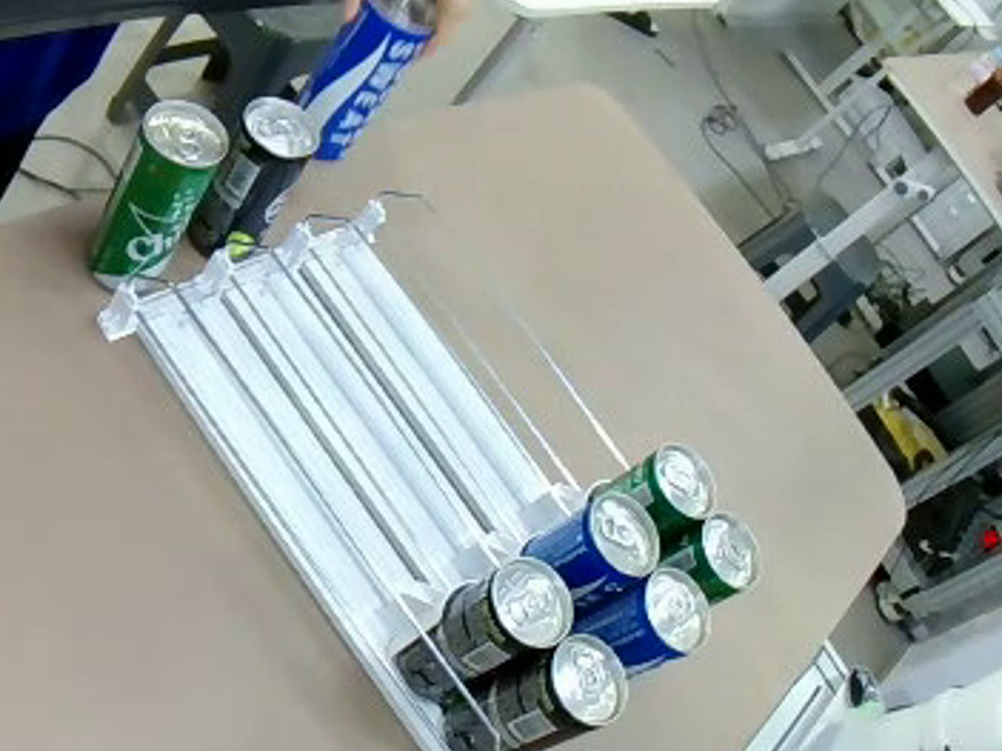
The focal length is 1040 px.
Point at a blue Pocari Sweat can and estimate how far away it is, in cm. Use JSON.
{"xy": [603, 546], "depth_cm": 56.9}
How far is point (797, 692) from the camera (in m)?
1.03
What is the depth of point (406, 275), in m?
0.79
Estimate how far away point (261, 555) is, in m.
0.62
